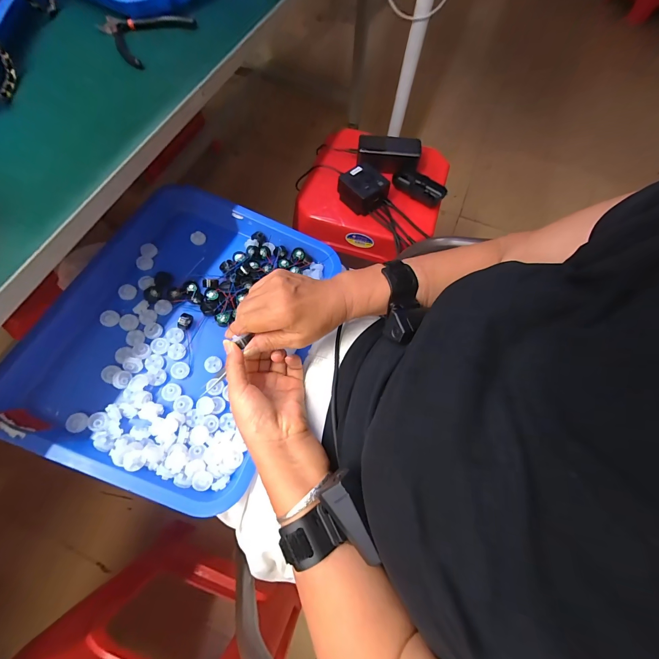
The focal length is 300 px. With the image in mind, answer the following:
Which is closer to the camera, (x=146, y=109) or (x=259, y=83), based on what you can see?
(x=146, y=109)

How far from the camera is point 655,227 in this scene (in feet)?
0.62

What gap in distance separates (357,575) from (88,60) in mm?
636

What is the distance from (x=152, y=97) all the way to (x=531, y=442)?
20.22 inches

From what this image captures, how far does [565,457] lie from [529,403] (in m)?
0.03

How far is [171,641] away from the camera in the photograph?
2.412 feet

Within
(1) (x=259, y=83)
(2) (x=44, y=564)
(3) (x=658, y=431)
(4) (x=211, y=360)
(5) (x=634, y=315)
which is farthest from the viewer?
(1) (x=259, y=83)

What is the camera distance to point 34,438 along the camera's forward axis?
0.31 m

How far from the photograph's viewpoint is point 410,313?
13.26 inches

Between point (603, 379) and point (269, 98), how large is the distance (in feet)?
5.19

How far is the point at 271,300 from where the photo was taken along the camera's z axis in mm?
309

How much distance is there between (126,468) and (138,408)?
66 mm

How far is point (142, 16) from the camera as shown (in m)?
0.40

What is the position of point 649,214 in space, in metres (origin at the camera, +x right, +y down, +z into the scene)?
(0.208, -0.075, 0.198)

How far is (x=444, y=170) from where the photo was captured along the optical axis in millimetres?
675

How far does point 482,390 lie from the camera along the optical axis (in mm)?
210

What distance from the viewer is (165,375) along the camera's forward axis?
0.38m

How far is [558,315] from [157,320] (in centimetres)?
43.0

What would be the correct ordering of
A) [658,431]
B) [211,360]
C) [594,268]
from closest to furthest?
1. [658,431]
2. [594,268]
3. [211,360]

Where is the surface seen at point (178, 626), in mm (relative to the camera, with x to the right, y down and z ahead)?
(-375, 739, 757)

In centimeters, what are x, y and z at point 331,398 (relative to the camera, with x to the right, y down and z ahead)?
(0.3, 7.8, 34.8)

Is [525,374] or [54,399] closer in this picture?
[525,374]

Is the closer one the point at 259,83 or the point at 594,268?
the point at 594,268
